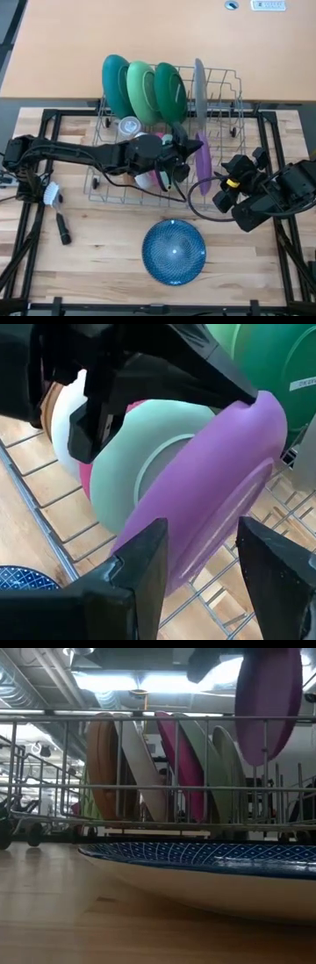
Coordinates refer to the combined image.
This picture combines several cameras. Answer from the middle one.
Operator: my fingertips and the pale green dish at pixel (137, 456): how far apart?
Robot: ~0.197 metres.
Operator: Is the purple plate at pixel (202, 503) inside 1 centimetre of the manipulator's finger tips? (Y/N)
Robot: N.
